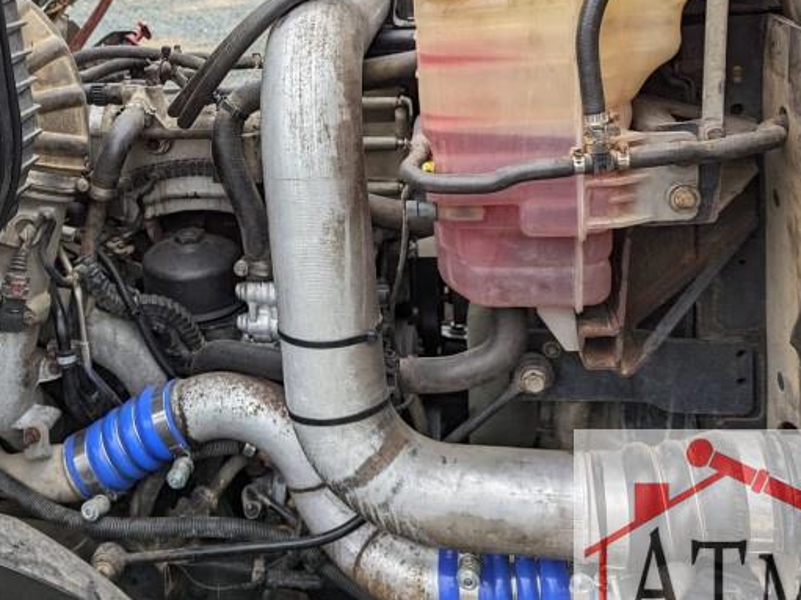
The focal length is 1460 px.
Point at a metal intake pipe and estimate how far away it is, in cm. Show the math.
Location: (348, 300)
Opposite edges: (286, 16), (445, 545)
Size in the image = √((445 − 286)² + (545 − 16)²) = 552 px
Real size ≈ 55.6 cm
Distance from the camera = focal length × real size / size in the image = 1460 × 55.6 / 552 = 147.1 cm
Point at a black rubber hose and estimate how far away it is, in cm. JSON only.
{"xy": [77, 517], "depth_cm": 161.7}
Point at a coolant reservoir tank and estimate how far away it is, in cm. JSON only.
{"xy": [538, 99], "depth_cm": 138.2}
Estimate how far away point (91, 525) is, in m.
1.611
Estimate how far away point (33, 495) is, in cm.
163.4
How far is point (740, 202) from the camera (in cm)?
147.7
